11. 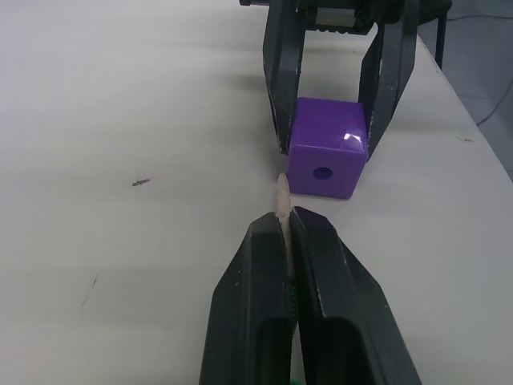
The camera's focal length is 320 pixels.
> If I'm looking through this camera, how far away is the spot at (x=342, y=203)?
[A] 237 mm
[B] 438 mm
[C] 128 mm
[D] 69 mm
[C]
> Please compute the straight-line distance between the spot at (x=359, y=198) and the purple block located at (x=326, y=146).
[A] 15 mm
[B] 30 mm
[B]
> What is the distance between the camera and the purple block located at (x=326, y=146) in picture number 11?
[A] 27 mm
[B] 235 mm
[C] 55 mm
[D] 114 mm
[D]
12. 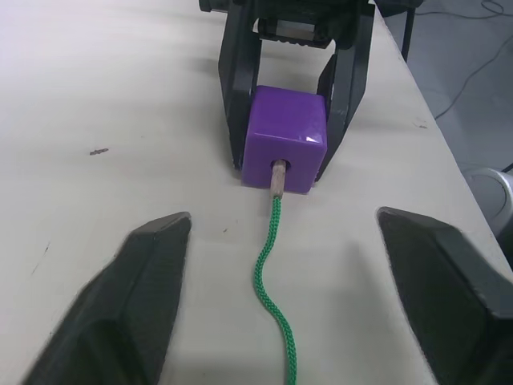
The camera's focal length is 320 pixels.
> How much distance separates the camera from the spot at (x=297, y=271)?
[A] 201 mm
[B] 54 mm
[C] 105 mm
[C]
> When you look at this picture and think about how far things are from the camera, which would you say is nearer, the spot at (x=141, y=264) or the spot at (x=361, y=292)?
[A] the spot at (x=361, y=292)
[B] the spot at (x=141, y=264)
[B]
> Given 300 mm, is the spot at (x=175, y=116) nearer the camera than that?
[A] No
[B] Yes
[B]
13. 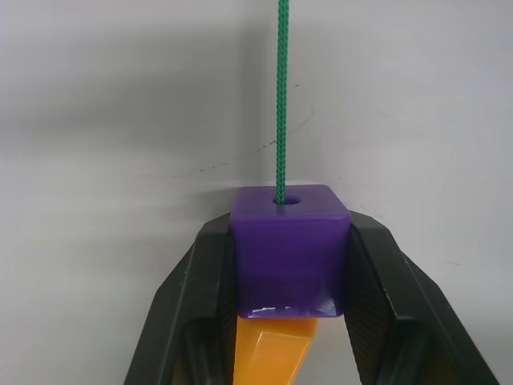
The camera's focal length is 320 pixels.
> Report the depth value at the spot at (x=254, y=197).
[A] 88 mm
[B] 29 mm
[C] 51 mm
[A]
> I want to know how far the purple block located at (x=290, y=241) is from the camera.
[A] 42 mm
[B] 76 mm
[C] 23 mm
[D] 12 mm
[B]
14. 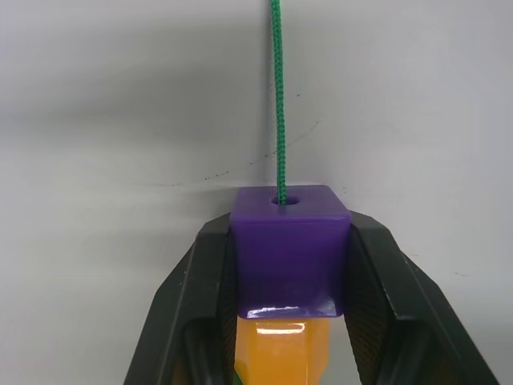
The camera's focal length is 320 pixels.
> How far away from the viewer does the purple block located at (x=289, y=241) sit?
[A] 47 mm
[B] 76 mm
[B]
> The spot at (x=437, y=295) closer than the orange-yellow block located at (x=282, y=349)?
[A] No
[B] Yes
[B]
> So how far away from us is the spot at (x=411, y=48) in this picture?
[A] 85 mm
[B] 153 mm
[A]
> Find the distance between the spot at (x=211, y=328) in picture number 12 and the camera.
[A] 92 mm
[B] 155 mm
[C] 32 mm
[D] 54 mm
[A]
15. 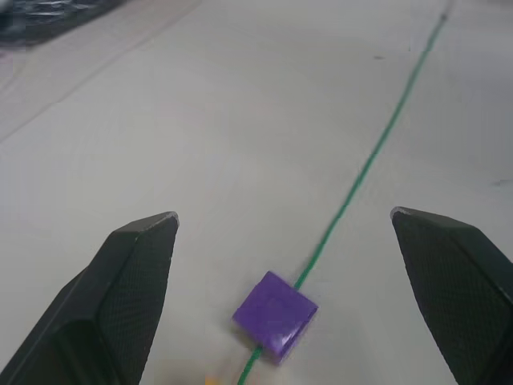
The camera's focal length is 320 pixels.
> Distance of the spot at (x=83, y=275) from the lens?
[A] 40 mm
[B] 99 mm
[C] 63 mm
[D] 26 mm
[C]
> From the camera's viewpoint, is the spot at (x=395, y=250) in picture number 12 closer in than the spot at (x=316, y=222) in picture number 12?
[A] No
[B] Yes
[B]
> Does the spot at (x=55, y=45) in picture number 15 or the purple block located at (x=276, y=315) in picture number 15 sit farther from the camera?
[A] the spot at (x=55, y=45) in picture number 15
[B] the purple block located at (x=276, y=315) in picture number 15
[A]
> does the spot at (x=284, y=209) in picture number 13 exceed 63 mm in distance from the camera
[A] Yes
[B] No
[A]
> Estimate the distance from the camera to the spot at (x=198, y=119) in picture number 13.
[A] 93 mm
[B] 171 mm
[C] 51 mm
[A]
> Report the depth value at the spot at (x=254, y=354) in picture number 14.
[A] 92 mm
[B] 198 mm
[A]
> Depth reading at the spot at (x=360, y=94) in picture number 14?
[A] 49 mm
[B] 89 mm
[B]
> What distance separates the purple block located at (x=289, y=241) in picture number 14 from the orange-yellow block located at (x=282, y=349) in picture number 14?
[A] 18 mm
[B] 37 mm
[B]
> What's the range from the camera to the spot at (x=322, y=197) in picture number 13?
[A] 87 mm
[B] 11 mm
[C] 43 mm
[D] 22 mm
[A]
